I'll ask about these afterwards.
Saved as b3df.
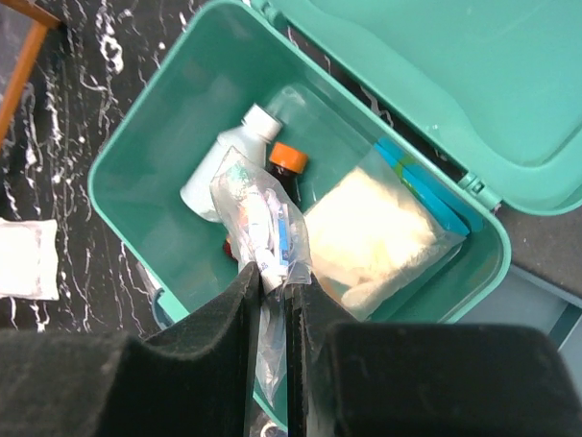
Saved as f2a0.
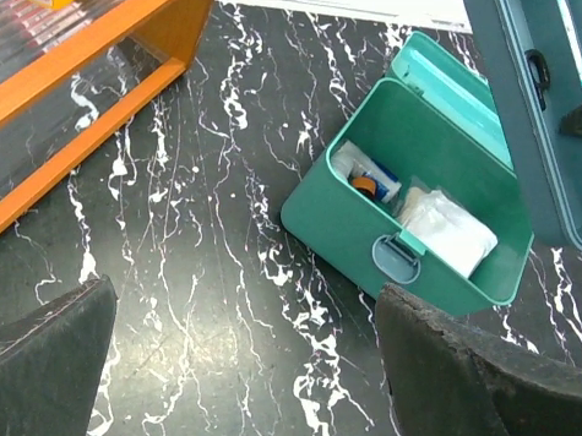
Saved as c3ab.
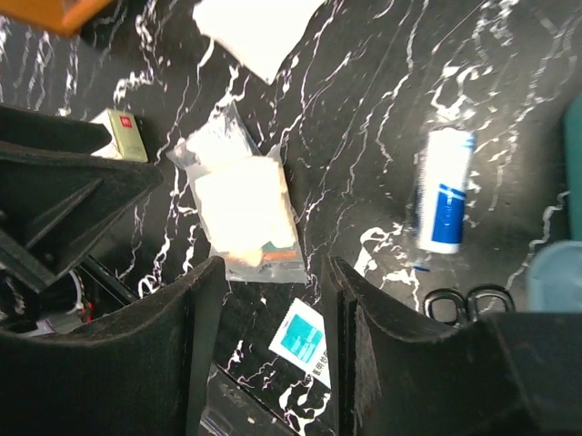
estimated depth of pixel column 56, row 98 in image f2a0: 47.8cm.
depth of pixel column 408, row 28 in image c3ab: 26.3cm.
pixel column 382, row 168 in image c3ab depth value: 28.1cm.
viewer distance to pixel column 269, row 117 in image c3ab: 31.9cm.
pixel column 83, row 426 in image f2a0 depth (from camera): 11.7cm.
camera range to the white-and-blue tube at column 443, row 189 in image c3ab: 23.7cm.
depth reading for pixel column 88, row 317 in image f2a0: 12.0cm.
